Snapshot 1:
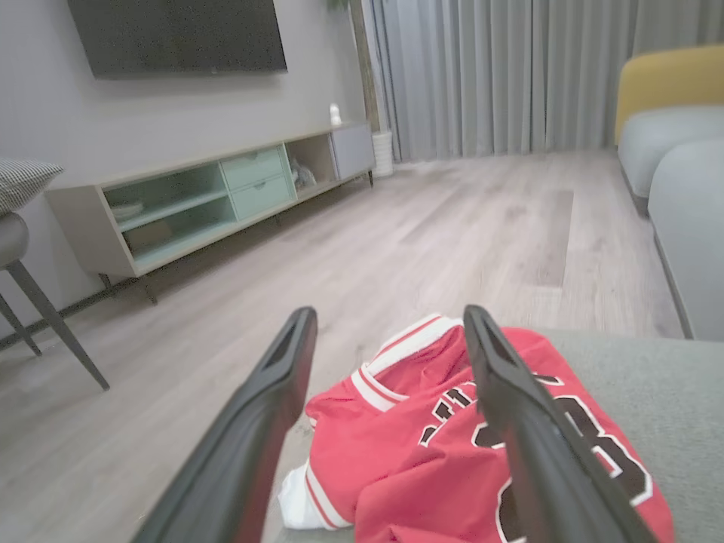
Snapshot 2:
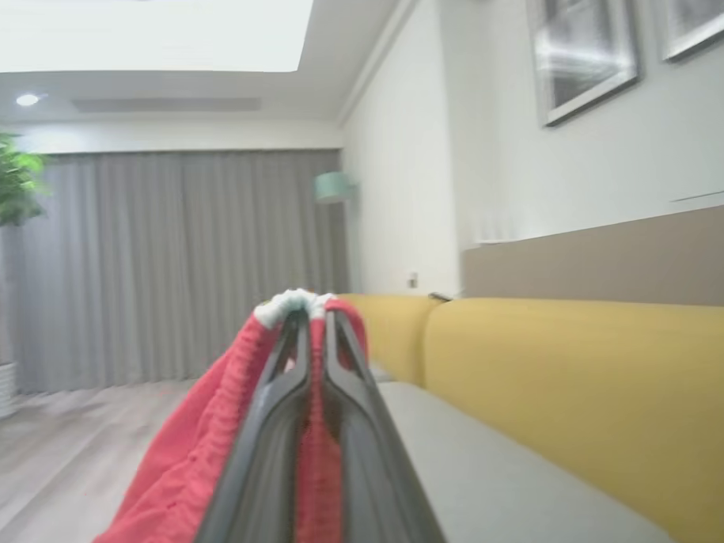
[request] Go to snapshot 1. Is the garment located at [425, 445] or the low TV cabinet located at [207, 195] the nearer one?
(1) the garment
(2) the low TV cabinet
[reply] 1
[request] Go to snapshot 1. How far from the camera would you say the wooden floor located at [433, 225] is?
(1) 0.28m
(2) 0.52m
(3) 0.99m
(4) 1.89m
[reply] 4
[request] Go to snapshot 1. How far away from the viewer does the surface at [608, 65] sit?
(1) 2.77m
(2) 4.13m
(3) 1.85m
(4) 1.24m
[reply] 1
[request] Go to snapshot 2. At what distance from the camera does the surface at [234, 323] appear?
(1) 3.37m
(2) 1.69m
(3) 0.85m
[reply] 1
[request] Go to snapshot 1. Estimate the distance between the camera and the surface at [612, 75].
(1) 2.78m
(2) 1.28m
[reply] 1
